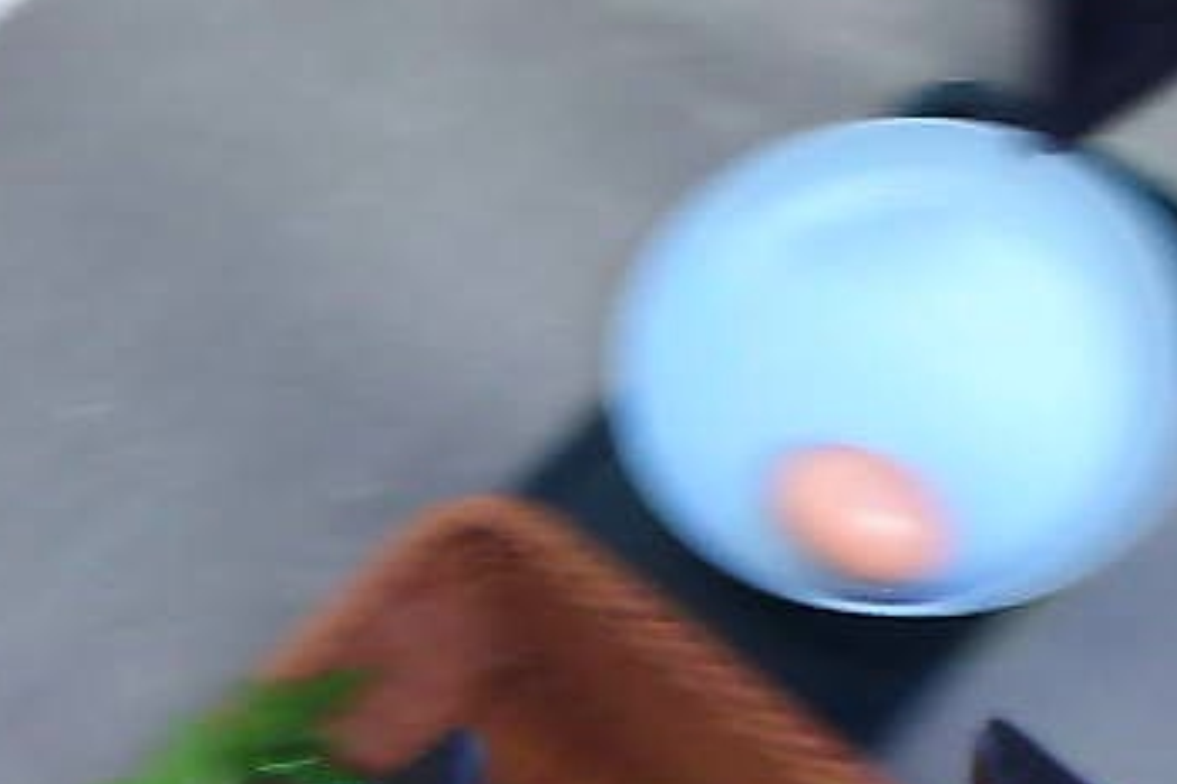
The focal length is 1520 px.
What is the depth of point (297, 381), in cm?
61.8
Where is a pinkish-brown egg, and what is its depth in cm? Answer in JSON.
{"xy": [859, 516], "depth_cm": 50.1}
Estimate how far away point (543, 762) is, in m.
0.51
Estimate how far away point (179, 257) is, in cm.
66.1
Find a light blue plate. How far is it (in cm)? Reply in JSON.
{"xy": [950, 297], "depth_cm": 58.0}
